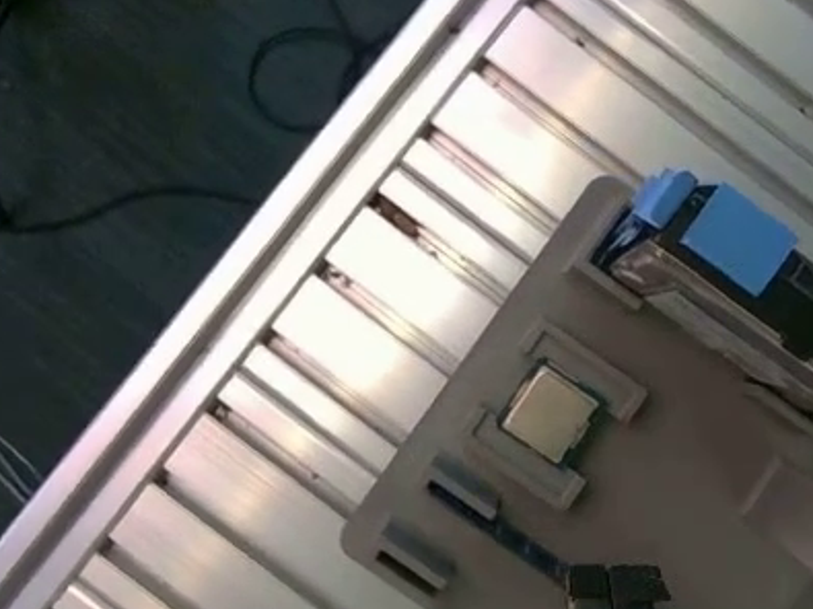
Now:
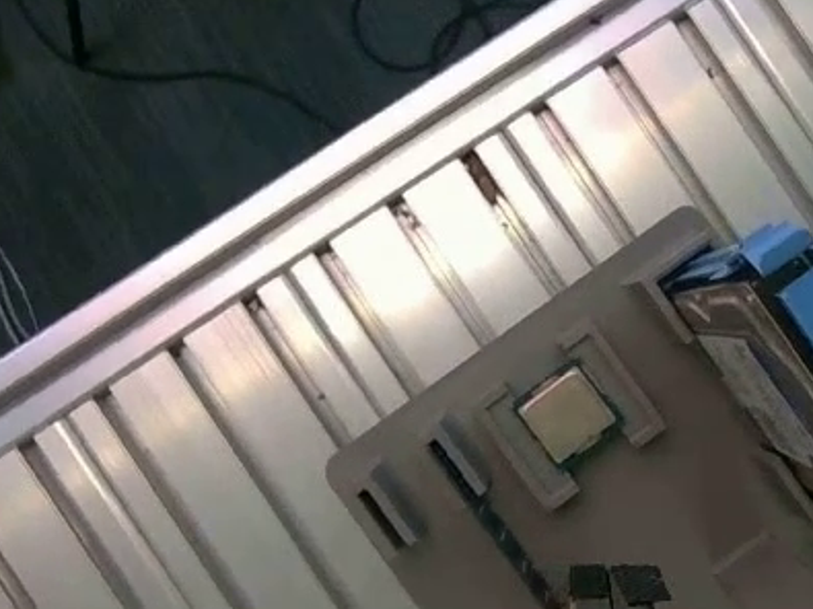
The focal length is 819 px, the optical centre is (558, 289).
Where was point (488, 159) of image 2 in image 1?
[396, 196]
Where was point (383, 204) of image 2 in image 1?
[311, 273]
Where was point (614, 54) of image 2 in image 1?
[482, 55]
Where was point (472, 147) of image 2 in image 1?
[376, 189]
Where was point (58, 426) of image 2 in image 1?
[73, 590]
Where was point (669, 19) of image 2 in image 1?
[524, 4]
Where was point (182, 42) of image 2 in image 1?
[97, 174]
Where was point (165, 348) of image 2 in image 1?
[150, 481]
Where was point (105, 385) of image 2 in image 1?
[105, 535]
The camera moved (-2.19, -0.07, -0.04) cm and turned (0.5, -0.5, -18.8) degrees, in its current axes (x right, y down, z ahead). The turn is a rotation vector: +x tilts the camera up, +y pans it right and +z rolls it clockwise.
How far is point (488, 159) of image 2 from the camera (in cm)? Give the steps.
Same point in image 1: (396, 196)
Lens distortion: small
With the camera's turn undone = (396, 196) rotated by (-0.5, 0.5, 18.8) degrees = (441, 157)
Parallax in x = 441 - 488 = -47 px
Pixels from centre = 441 - 558 = -117 px
Depth = (focal length * move right - pixels from centre * move ahead) / parallax = (819 * (-2.19) - (-117) * (-0.04)) / (-47) = (-1793.61 - 4.68) / (-47) = -1798.29 / (-47) = 38.3 cm
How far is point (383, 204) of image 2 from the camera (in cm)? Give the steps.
Same point in image 1: (311, 273)
Lens distortion: small
With the camera's turn undone = (311, 273) rotated by (-0.5, 0.5, 18.8) degrees = (336, 203)
Parallax in x = 336 - 383 = -47 px
Pixels from centre = 336 - 558 = -222 px
Depth = (focal length * move right - pixels from centre * move ahead) / parallax = (819 * (-2.19) - (-222) * (-0.04)) / (-47) = (-1793.61 - 8.88) / (-47) = -1802.49 / (-47) = 38.4 cm
